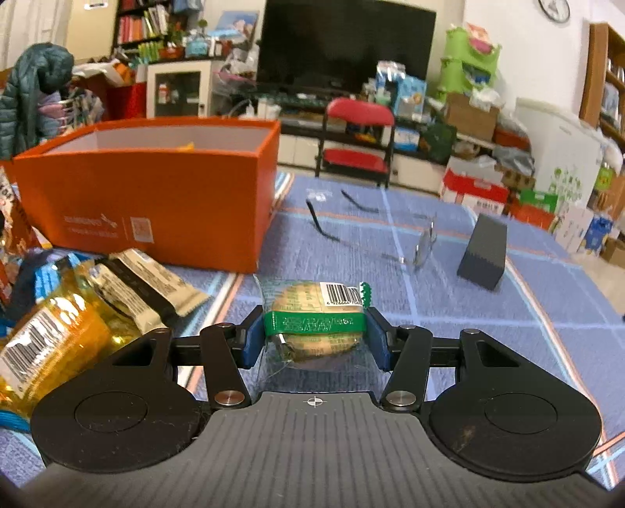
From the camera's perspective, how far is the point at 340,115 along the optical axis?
3.964 feet

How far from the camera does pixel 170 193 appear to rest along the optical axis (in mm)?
197

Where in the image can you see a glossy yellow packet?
[59, 344]

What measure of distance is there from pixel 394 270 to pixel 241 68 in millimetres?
1698

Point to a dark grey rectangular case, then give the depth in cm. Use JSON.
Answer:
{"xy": [484, 254], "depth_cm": 27.7}

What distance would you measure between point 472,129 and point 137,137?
160.7 centimetres

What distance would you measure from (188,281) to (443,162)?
1439 mm

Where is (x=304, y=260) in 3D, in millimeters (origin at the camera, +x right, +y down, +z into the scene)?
(-14, 14, 275)

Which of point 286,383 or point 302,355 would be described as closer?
point 302,355

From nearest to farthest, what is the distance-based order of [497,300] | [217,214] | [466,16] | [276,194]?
[217,214]
[497,300]
[276,194]
[466,16]

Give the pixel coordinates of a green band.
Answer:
(313, 324)

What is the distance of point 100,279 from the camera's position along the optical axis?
165 mm

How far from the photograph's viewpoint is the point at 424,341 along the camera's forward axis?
0.084 m

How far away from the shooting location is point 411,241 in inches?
13.35

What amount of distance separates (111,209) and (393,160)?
4.555 ft

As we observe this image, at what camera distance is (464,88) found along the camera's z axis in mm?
1443

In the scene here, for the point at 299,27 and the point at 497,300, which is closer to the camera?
the point at 497,300

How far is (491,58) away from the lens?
1316 mm

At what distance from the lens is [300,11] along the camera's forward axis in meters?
1.333

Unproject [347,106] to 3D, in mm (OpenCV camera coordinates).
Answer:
(122, -608, 1185)

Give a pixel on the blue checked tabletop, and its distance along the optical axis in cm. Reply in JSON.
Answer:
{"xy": [449, 305], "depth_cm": 24.7}
